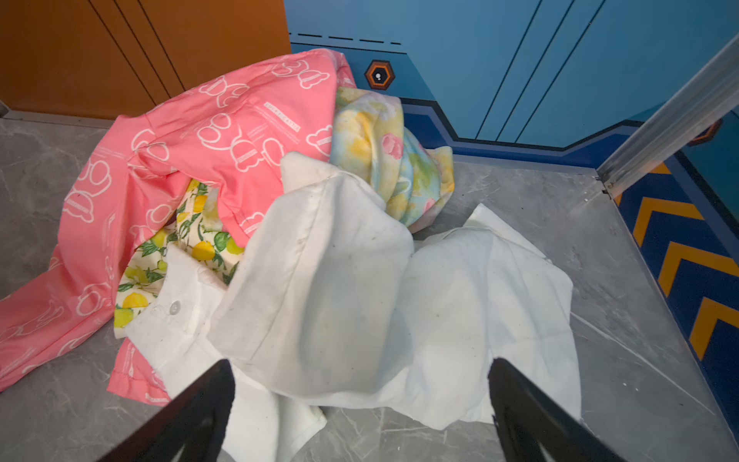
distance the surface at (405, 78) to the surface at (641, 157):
417 mm
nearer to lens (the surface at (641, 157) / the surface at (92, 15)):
the surface at (92, 15)
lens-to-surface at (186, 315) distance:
245 mm
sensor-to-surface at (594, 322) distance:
328 mm
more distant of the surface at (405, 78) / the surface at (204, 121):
the surface at (405, 78)
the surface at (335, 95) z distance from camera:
268 mm
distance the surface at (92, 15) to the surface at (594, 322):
792 mm
